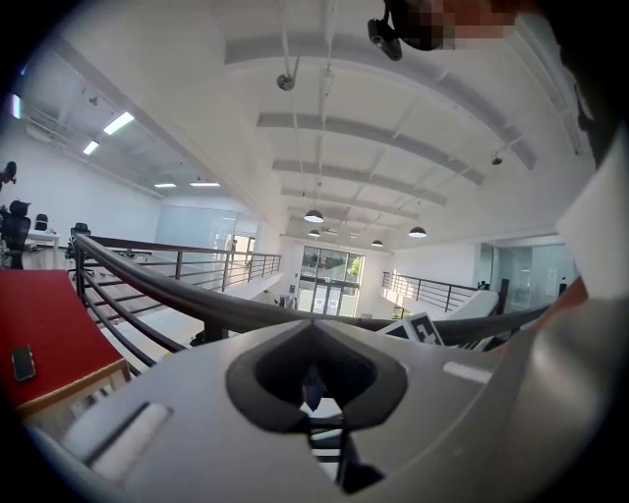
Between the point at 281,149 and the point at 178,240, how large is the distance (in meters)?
4.936

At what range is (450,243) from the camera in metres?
3.440

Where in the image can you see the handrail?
(187, 301)

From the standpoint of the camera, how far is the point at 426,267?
4443mm

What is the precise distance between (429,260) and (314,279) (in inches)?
198.16

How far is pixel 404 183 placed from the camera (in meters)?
3.510

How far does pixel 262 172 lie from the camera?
10.939 feet

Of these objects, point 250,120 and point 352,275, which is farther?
point 352,275

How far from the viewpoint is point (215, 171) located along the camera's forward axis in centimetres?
177.1

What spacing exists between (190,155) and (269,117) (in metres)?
1.804

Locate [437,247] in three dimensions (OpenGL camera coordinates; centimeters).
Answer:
(415.0, 23.7, -402.7)

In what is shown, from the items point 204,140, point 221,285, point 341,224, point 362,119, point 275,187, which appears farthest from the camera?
point 341,224

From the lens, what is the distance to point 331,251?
24.259ft

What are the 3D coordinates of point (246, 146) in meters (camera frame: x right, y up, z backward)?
(-1.216, 2.023, -2.317)

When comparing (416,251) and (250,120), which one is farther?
(416,251)

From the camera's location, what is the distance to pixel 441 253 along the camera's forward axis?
3863mm

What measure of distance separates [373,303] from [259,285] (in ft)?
18.589

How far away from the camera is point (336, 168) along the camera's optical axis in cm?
357.6
